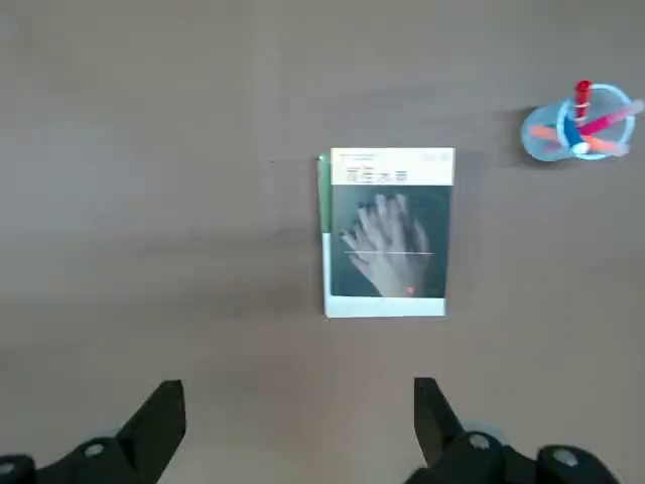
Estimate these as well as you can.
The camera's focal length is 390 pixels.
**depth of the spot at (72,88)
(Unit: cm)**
58.8cm.

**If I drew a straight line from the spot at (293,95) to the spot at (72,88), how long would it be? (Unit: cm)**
33.8cm.

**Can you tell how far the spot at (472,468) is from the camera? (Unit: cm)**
8.5cm.

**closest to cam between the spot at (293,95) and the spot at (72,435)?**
The spot at (293,95).

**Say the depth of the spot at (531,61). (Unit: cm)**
55.9cm.

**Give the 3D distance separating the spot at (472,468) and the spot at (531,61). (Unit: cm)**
62.8cm.

